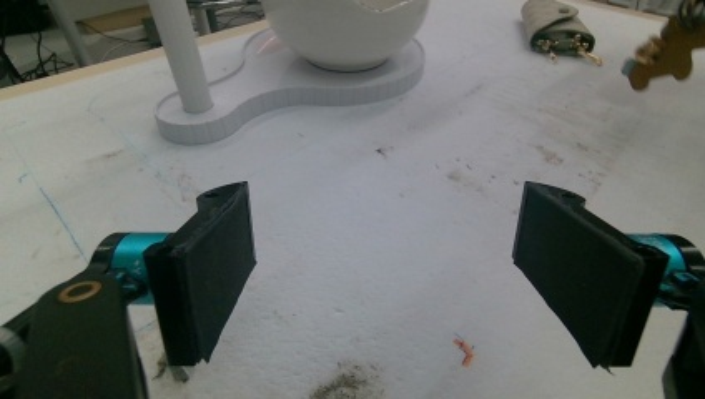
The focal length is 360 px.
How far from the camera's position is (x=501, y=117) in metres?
0.287

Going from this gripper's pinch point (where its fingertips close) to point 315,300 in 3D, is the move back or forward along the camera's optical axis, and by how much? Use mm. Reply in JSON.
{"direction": "forward", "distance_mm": 49}

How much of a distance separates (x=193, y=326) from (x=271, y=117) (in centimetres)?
22.3

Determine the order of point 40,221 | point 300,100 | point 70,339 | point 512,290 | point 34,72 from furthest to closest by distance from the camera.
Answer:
point 34,72
point 300,100
point 40,221
point 512,290
point 70,339

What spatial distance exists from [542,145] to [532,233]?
189 millimetres

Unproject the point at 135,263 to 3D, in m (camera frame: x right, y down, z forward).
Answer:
(-0.046, 0.014, 0.076)

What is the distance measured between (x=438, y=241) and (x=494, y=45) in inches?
12.45

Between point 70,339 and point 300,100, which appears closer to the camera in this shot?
point 70,339

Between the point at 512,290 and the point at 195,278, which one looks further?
the point at 512,290

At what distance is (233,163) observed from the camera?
0.233 metres

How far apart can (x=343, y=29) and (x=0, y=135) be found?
0.249 metres

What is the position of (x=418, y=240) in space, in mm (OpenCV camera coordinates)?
(35, 21, 191)

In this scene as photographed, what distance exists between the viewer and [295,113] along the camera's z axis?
27.9 centimetres

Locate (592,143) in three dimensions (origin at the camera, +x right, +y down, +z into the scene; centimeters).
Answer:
(17.6, -4.1, 26.3)

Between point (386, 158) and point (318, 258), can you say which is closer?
point (318, 258)

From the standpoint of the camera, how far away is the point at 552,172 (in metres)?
0.237

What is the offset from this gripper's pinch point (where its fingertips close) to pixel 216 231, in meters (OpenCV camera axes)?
(-0.040, 0.000, -0.031)

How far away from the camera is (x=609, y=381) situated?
0.140 metres

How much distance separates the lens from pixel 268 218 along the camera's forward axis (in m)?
0.199

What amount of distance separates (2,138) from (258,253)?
0.702ft

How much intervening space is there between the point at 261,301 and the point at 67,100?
256mm

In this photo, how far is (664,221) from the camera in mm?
206

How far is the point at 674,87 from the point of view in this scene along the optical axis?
1.139 feet

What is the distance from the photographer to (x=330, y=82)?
28.9 cm

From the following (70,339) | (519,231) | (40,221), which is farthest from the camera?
(40,221)

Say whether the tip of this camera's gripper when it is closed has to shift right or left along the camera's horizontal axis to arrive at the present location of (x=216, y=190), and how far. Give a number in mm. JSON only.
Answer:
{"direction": "left", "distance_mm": 47}

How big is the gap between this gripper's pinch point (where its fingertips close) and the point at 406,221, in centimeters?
8.9
